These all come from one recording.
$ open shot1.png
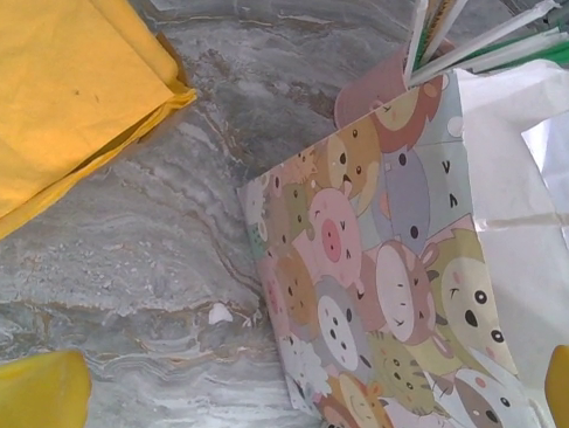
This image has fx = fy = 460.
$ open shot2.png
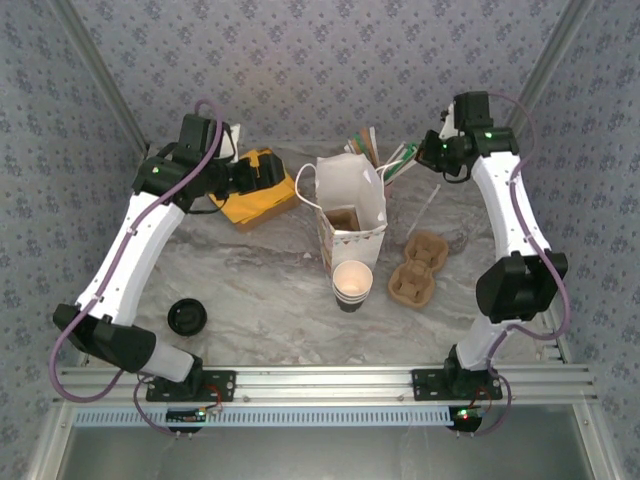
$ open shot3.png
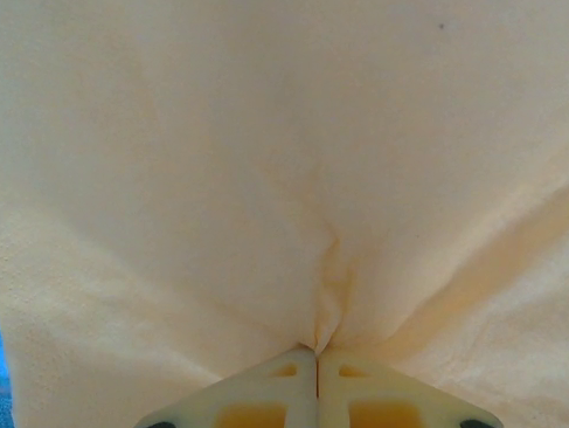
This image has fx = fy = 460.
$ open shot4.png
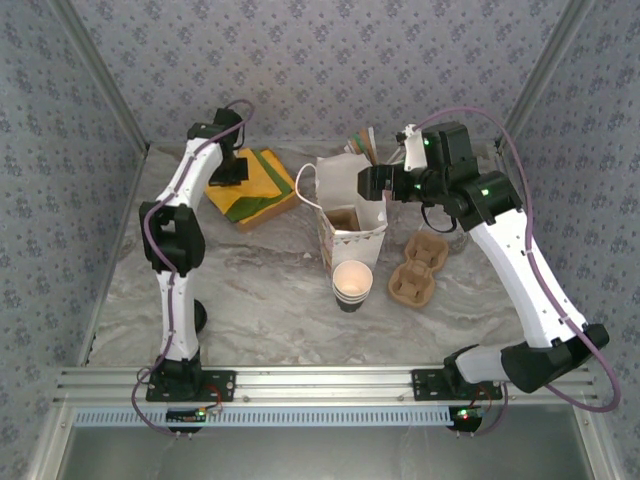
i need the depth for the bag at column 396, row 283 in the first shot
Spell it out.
Twenty-three centimetres.

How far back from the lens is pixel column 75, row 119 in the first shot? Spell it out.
Thirty-three centimetres.

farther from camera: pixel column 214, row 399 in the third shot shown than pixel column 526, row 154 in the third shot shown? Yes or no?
No.

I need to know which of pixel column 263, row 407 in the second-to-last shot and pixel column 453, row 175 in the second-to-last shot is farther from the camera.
Pixel column 453, row 175 in the second-to-last shot.

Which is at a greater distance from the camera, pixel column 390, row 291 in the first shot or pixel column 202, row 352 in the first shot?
Pixel column 202, row 352 in the first shot.

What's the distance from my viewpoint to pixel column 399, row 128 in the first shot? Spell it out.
Twenty-two centimetres.

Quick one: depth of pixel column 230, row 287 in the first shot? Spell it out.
Forty-two centimetres.

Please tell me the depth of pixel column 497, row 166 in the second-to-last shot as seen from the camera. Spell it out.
Fifteen centimetres.

